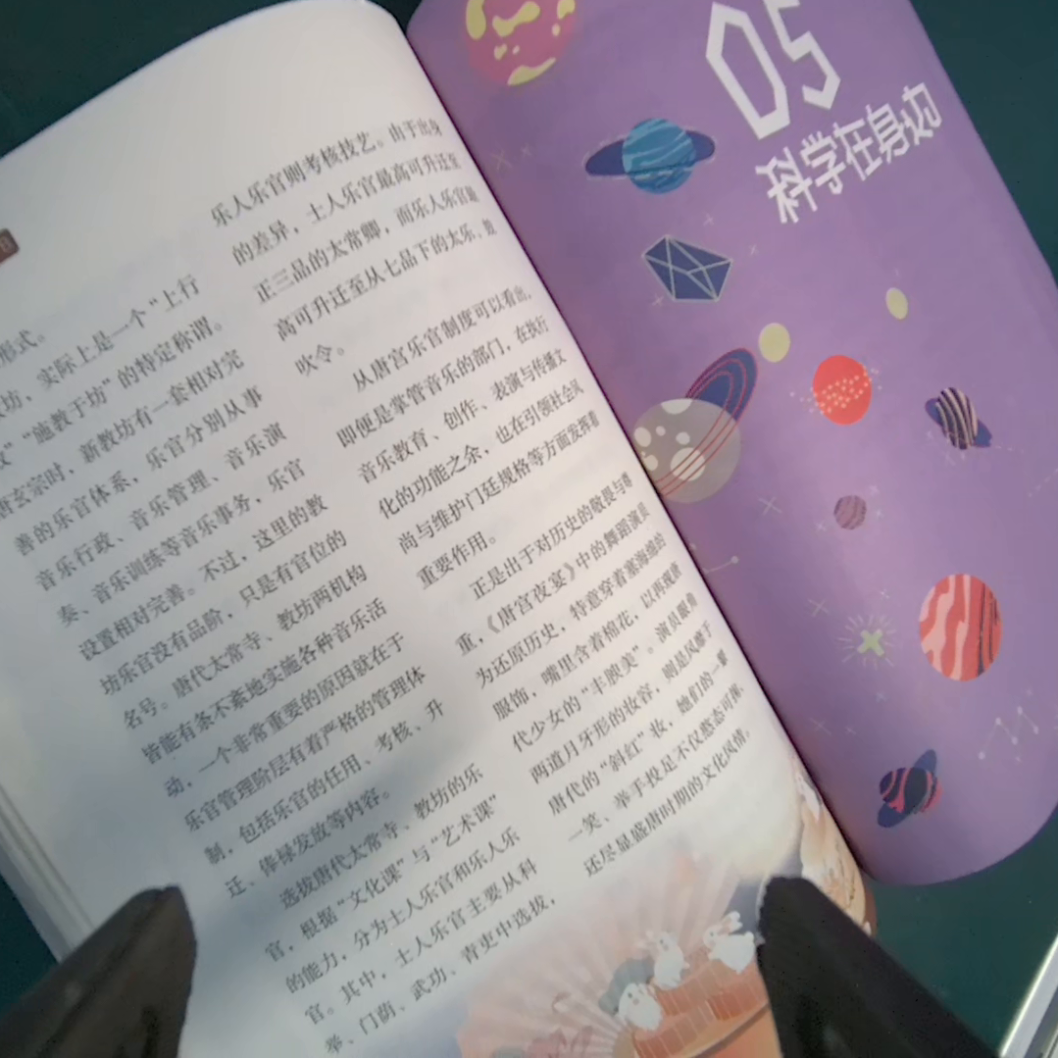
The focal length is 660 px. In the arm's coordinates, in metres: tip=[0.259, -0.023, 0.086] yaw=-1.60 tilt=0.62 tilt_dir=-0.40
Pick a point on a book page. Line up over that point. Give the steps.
Book page: at (676, 50)
Going straight down, the gripper lands at: (422, 757)
Error right in the picture ~ 0.057 m
Error up in the picture ~ 0.153 m
Picture right, in the arm's axes = (cos(yaw), sin(yaw)) = (cos(-1.60), sin(-1.60)) = (-0.029, -1.000)
Picture up, in the arm's axes = (-sin(yaw), cos(yaw)) = (1.000, -0.029)
Move = error right * picture right + error up * picture up = 0.057 * (-0.029, -1.000) + 0.153 * (1.000, -0.029) = (0.151, -0.061) m
New position = tip + move = (0.259, -0.023) + (0.151, -0.061) = (0.410, -0.084) m
Length of the move = sqrt(0.151**2 + (-0.061)**2) = 0.163 m
Already lined up (within 0.02 m)? 0.163 >= 0.02, so no
